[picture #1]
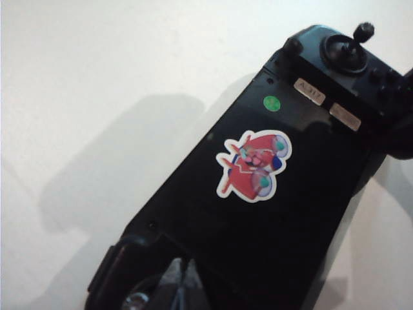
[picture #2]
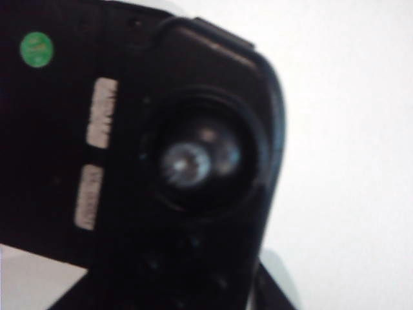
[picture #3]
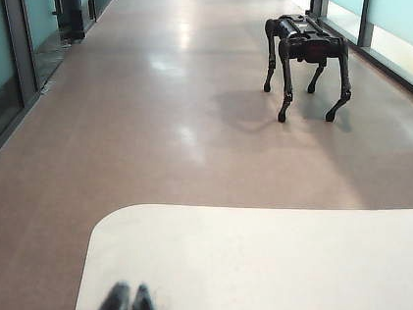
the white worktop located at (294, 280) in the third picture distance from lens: 33.9cm
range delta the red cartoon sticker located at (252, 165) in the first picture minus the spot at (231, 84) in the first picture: -5.1cm
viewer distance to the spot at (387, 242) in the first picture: 18.4cm
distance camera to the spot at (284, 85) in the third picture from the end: 16.6cm
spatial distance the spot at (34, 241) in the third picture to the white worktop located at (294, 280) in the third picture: 125.4cm
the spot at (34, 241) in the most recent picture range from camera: 141.7cm
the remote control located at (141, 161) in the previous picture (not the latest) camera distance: 7.4cm
